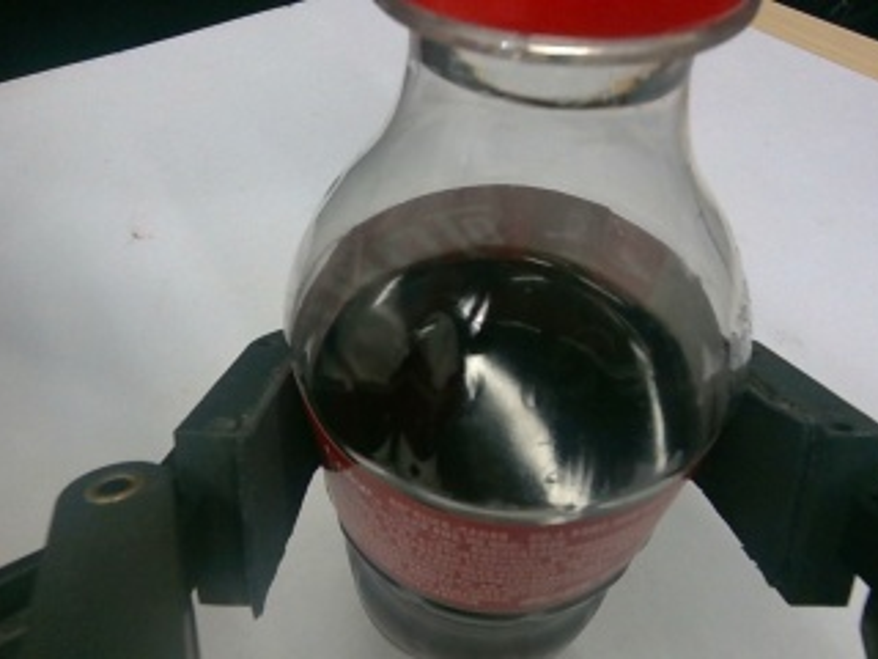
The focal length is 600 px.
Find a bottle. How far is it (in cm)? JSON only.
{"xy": [519, 328], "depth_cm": 7.1}
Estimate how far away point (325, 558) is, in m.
0.187
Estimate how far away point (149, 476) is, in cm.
7.1
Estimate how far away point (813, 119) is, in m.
0.335
